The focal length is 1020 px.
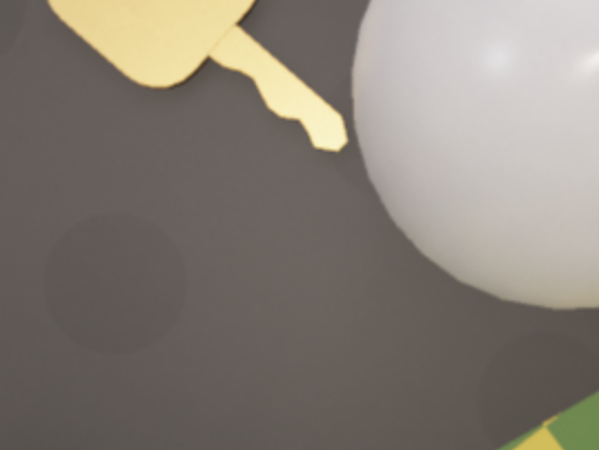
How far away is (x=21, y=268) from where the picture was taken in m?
0.166

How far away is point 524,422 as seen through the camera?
0.521ft

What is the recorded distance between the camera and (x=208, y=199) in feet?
0.540

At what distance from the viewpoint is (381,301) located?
0.162 metres

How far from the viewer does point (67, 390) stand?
165 millimetres

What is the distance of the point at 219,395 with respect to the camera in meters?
0.163

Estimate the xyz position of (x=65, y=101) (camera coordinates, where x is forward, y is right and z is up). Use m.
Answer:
(0.167, -0.036, 0.019)

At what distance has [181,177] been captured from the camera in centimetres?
16.5

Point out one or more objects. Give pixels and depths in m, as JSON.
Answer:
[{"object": "ball", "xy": [573, 85], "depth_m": 0.105}]

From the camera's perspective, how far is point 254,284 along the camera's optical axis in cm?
16.3
